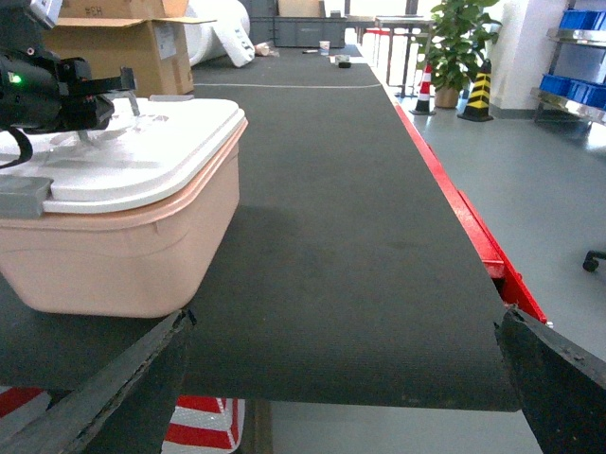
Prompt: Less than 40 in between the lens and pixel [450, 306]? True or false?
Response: True.

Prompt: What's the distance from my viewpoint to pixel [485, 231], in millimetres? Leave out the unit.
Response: 579

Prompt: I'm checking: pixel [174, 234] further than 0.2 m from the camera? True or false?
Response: True.

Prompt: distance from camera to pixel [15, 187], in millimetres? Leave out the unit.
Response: 301

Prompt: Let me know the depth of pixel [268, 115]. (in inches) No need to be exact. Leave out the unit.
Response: 45

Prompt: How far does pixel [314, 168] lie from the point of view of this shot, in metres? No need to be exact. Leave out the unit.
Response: 0.79

